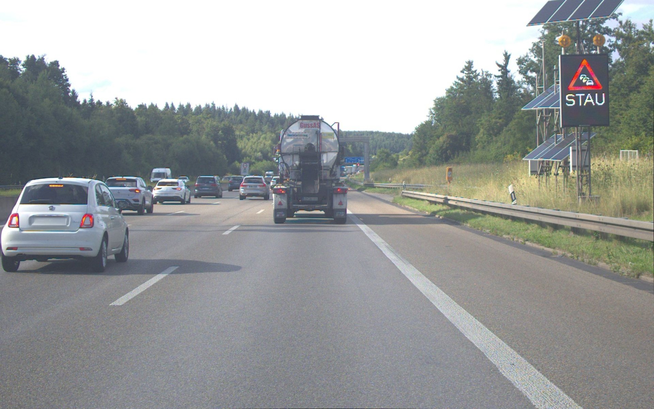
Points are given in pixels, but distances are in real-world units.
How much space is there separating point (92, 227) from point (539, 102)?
2447cm

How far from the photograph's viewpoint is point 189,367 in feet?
30.7

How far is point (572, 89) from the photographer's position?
109 feet

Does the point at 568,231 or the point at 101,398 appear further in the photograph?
the point at 568,231

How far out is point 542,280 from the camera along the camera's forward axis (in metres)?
17.6

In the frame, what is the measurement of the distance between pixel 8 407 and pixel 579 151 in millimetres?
29791

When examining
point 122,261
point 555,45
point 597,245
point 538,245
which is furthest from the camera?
point 555,45

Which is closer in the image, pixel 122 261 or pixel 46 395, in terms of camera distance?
pixel 46 395

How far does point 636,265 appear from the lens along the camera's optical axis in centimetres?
1884

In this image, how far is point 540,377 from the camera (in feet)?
29.1

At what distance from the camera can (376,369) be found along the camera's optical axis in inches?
366

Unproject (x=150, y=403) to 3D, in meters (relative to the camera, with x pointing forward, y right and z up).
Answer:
(7.87, -1.18, -1.36)

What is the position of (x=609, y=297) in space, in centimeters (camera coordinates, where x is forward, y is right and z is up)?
(1489, 363, -122)

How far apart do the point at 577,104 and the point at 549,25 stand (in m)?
2.53

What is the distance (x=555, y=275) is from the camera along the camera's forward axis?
1824 centimetres

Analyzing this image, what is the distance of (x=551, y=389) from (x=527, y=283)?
8.64 metres

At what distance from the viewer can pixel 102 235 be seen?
694 inches

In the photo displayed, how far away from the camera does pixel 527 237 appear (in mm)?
28797

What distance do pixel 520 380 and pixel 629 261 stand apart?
36.4 feet

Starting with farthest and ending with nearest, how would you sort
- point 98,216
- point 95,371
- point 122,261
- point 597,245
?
point 597,245, point 122,261, point 98,216, point 95,371

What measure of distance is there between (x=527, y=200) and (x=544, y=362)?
22709 millimetres

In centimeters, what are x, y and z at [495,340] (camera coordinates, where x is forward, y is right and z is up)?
(1105, 161, -131)
